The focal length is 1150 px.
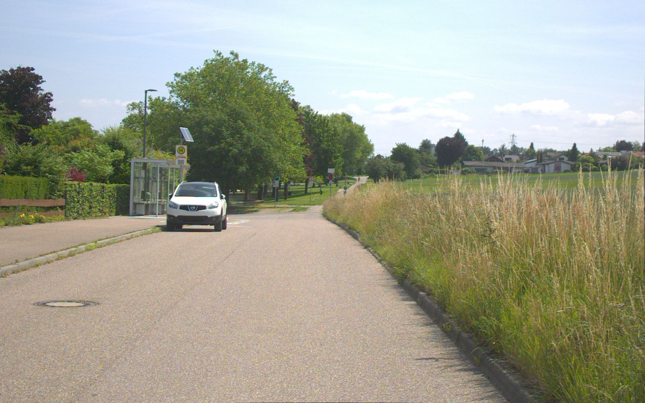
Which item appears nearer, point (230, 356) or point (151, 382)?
point (151, 382)

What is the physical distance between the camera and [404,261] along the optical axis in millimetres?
19159

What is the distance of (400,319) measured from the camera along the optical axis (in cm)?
1287

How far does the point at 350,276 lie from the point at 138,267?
381cm

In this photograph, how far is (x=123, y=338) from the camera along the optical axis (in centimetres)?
1110

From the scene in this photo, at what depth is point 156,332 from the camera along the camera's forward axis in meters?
11.5

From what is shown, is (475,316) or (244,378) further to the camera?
(475,316)

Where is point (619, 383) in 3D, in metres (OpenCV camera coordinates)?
(1.52, 0.94, 5.84)

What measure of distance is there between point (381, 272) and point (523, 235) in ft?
30.9

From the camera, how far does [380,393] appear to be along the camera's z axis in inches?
330

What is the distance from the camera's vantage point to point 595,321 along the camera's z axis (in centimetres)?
700

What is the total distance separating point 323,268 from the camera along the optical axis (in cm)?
2031

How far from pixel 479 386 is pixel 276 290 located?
7.62 meters

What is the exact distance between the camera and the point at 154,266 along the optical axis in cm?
2005

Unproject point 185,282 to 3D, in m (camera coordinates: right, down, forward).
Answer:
(-2.02, 1.26, 17.24)

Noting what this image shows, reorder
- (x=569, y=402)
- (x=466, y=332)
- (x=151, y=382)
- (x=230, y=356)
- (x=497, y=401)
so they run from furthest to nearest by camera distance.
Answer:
(x=466, y=332)
(x=230, y=356)
(x=151, y=382)
(x=497, y=401)
(x=569, y=402)

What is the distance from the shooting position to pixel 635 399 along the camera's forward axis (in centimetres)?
556

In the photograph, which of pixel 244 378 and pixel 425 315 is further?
pixel 425 315

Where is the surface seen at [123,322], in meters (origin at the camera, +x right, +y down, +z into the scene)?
(-2.11, 1.33, 12.34)

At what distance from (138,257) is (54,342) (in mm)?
11988

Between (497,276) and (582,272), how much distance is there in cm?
252

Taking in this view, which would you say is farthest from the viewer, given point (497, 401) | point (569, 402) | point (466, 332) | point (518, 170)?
point (518, 170)

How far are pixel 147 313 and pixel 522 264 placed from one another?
492 cm
